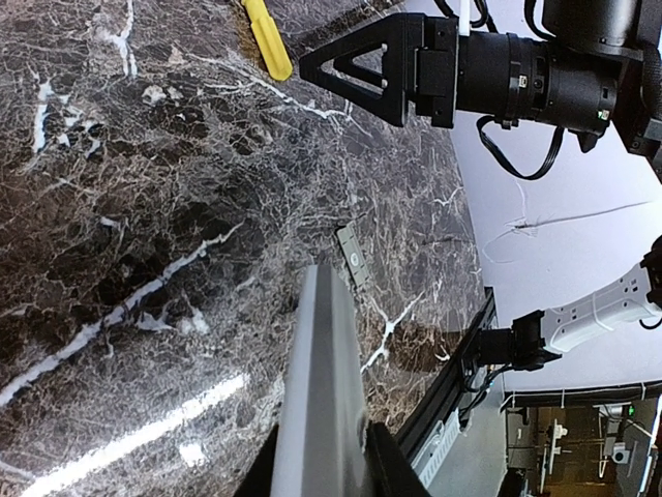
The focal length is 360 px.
Q1. What distance separates the spot at pixel (257, 149) from the camera? In centimeters, please. Answer in JSON.
A1. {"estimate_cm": 24.2}

Q2. If I'm looking through this camera, how far away is the spot at pixel (341, 58)? In centimeters, please. Answer in JSON.
A2. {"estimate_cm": 19.8}

Q3. Which is closer to the camera if you compare the spot at pixel (582, 30) and the spot at pixel (582, 473)? Answer in JSON.
A3. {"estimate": "spot at pixel (582, 30)"}

Q4. How far is the spot at pixel (177, 146) from me, looking through this camera? In centimeters, please. Answer in JSON.
A4. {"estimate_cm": 19.1}

Q5. How far is the spot at pixel (334, 326) to the spot at pixel (266, 359)? In centimeters, please. Answer in JSON.
A5. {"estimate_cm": 12.6}

Q6. What's the length of the vector from the spot at pixel (582, 473) to the spot at pixel (257, 149)? In centimeters, please. Answer in JSON.
A6. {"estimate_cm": 485.6}

Q7. Tell me how far it is between the spot at pixel (177, 146) and the spot at pixel (341, 58). In centimeters, please. Answer in JSON.
A7. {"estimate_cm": 11.3}

